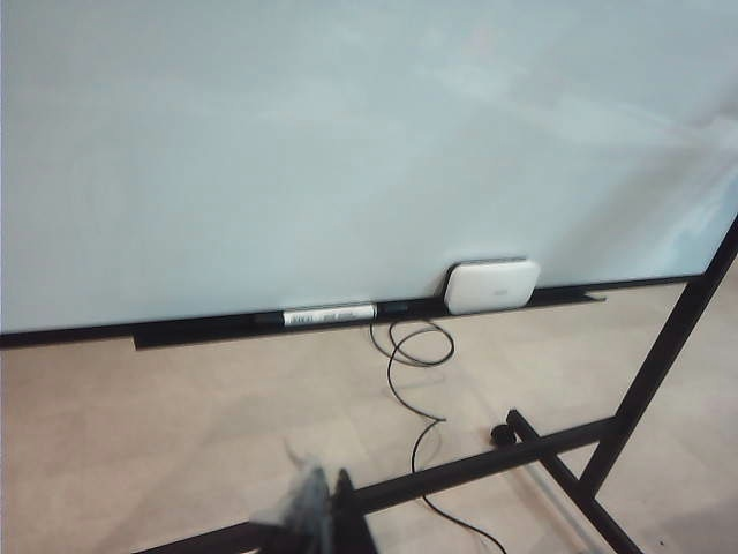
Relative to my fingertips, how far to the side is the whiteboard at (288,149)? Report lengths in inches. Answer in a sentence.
It comes to 2.9 inches to the left.
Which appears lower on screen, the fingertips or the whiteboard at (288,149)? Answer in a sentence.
The fingertips are lower in the shot.
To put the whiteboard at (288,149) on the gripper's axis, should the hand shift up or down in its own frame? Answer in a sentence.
Move down.
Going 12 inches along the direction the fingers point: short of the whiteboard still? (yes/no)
Yes
